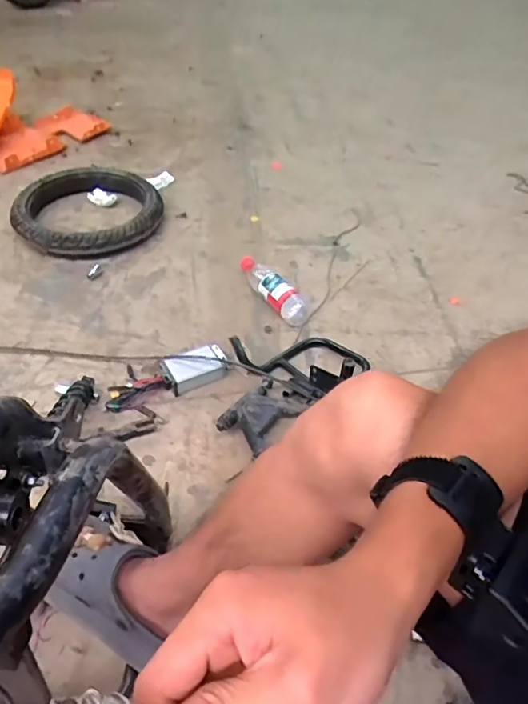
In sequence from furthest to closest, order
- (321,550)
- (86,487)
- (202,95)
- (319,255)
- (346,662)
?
(202,95) > (319,255) > (321,550) > (86,487) > (346,662)

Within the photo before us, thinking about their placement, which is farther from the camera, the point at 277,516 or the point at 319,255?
the point at 319,255

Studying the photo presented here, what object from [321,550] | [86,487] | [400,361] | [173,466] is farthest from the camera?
[400,361]

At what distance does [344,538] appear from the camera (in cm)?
42.4

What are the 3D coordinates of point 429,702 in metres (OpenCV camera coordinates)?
(0.209, 0.442, 0.641)

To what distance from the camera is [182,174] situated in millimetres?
1337

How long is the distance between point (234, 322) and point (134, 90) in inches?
34.29

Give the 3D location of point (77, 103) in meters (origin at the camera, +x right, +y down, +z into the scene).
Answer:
(-0.587, -0.780, 1.592)

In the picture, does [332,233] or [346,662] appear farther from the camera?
[332,233]

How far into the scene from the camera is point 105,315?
104.8cm

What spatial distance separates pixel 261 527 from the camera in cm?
45.0

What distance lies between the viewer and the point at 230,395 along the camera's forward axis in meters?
0.95

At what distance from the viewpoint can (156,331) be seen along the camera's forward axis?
1032 millimetres

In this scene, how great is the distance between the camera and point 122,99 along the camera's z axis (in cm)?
149.3

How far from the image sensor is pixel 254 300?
107.8 cm

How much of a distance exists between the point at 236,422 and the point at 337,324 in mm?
332

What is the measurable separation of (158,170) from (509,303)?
94.0 cm

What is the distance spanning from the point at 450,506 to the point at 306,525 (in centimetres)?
19.1

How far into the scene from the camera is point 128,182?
1.19m

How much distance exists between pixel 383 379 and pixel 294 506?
0.13 m

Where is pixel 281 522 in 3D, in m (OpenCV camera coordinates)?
(0.015, 0.147, 0.436)

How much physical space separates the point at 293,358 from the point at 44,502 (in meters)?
0.74

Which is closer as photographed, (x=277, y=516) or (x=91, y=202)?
(x=277, y=516)
